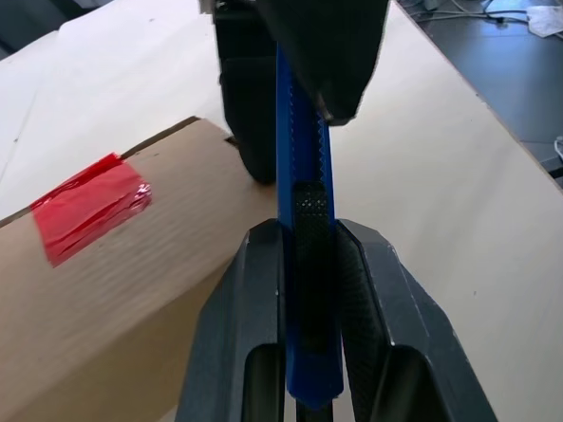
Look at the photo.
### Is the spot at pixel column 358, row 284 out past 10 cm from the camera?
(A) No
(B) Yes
(A)

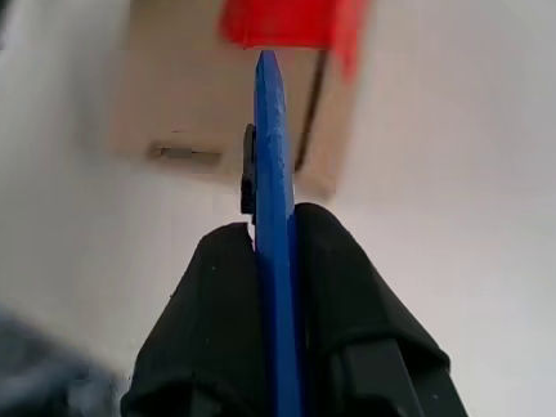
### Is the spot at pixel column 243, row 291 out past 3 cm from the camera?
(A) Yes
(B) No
(A)

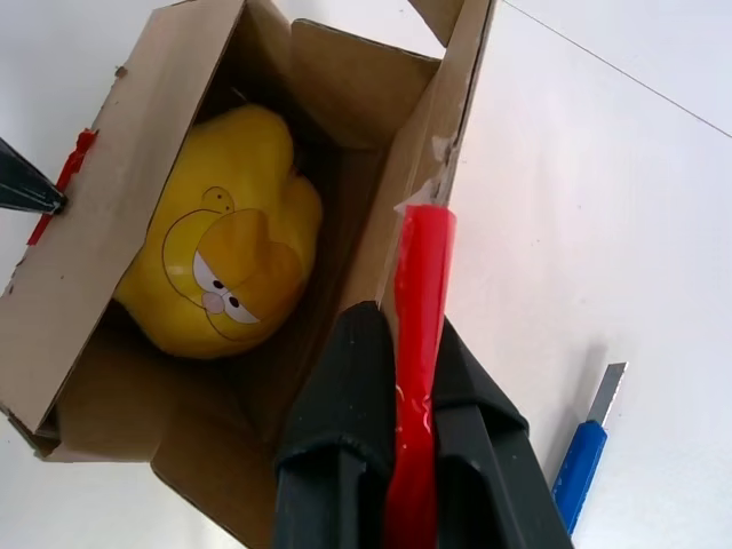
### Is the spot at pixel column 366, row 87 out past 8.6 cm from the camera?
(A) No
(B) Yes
(B)

